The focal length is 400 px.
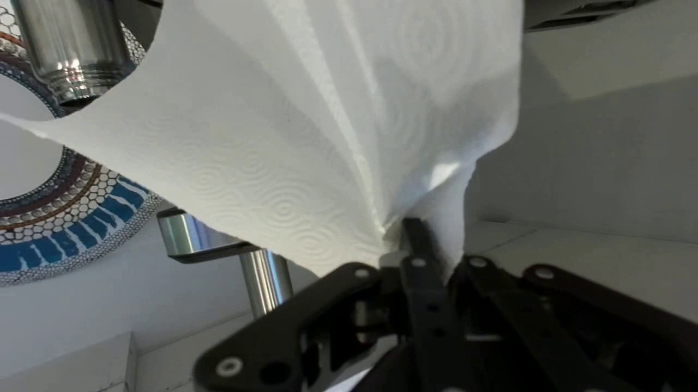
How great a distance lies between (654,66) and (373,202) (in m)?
0.63

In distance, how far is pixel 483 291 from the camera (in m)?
0.10

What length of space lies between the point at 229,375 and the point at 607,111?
76.1 centimetres

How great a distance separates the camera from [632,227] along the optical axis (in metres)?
0.69

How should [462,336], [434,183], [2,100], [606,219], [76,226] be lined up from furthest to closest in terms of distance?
1. [606,219]
2. [76,226]
3. [2,100]
4. [434,183]
5. [462,336]

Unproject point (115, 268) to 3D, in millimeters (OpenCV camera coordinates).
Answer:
(-398, 120, 678)

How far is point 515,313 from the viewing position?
9.3 centimetres

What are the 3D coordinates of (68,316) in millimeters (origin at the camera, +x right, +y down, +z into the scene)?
(-466, 197, 661)

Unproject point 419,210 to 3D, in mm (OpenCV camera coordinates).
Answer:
(29, 6, 167)

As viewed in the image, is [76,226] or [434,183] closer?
[434,183]

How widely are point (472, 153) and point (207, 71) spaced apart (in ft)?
0.43

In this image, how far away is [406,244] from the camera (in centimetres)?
15.0

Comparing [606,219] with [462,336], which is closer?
[462,336]

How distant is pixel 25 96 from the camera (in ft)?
1.59

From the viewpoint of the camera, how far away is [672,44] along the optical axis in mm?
561

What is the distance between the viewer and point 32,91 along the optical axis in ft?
1.60

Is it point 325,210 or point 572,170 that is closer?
point 325,210

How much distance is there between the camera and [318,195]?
0.18m

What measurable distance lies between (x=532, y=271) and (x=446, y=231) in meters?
0.04

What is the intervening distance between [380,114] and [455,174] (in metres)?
0.04

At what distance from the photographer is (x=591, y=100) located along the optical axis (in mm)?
683

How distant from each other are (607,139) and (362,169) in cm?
67.2

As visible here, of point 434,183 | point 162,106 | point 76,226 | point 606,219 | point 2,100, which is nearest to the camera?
point 434,183
